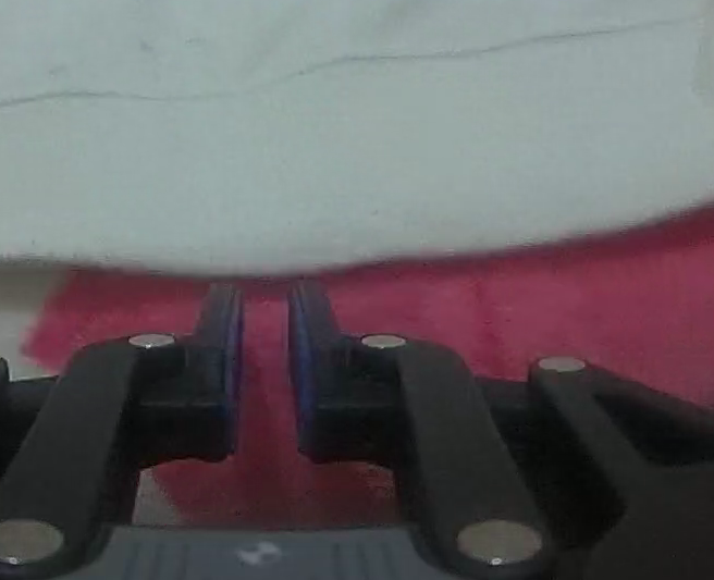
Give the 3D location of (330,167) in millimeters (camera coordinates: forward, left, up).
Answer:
(185, 6, 28)

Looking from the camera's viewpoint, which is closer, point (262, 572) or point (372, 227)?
point (262, 572)

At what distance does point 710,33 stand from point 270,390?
133 mm

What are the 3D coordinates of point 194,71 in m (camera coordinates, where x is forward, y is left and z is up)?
(0.213, 0.044, 0.059)

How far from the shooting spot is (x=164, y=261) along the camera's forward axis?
0.177m

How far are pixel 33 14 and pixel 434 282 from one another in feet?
0.561

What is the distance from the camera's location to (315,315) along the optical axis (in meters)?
0.120

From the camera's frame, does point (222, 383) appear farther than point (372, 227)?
No

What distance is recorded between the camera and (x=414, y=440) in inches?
3.15

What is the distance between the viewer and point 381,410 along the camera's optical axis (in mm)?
96

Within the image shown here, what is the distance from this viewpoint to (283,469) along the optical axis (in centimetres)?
14.8

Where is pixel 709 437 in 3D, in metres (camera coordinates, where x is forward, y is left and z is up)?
(0.078, -0.036, -0.017)

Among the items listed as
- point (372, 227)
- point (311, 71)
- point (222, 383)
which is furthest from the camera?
point (311, 71)

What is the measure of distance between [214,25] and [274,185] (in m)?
0.069

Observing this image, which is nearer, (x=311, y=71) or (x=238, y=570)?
(x=238, y=570)

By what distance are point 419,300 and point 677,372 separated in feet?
0.182

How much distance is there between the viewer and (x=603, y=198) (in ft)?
0.542

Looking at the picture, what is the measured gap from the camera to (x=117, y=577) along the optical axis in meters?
0.058

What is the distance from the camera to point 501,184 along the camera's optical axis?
0.569ft

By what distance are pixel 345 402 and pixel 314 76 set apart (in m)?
0.127

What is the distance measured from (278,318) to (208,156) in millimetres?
50

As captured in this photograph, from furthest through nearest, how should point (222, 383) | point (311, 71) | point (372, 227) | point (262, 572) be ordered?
point (311, 71) > point (372, 227) > point (222, 383) > point (262, 572)

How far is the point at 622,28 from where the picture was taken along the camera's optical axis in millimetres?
192
